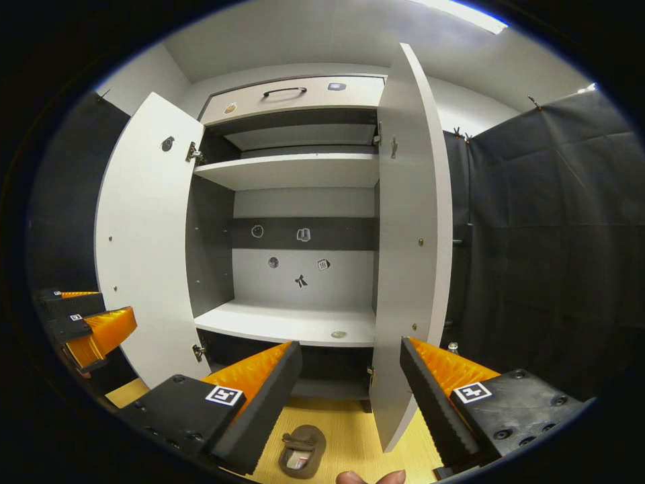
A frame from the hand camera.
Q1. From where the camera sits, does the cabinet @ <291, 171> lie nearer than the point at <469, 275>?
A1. Yes.

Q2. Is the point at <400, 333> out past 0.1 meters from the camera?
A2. Yes.

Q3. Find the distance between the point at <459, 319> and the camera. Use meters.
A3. About 0.960 meters.

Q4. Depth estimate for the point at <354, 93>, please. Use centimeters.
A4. About 40.5 centimeters.

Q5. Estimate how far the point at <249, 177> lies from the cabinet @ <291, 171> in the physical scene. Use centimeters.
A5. About 12.7 centimeters.

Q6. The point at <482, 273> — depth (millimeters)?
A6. About 872 millimeters.

